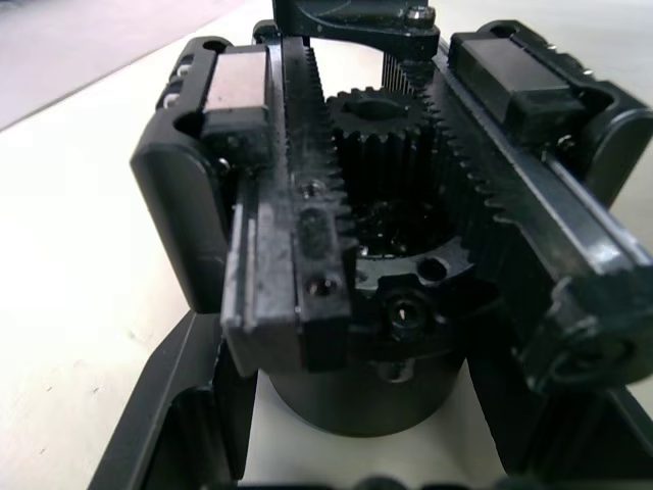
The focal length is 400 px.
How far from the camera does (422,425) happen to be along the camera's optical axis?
0.084m

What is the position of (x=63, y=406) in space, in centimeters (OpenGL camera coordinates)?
(-5.6, -3.7, -8.7)

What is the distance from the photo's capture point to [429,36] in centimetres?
6.9

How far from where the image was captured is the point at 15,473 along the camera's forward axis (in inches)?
3.05

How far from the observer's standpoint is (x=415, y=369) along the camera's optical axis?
6.6 cm

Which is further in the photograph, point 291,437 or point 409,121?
point 291,437

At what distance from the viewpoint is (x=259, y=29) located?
0.071 meters

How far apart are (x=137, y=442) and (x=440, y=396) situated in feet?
0.185

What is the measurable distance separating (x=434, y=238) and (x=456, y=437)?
4.8 cm

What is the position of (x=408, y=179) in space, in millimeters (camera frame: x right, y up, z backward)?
(14, 10, -65)

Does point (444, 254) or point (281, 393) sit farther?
point (281, 393)

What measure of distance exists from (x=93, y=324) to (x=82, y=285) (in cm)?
1.6

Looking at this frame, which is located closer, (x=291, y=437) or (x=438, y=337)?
(x=438, y=337)

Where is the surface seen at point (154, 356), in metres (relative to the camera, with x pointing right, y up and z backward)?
(-0.026, -0.018, -0.062)

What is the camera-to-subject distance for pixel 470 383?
0.085 metres

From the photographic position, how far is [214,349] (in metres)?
0.063

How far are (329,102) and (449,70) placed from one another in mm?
20

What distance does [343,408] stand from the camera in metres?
0.075

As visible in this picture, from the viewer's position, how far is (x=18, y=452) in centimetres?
8.0

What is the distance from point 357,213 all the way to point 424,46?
31 mm
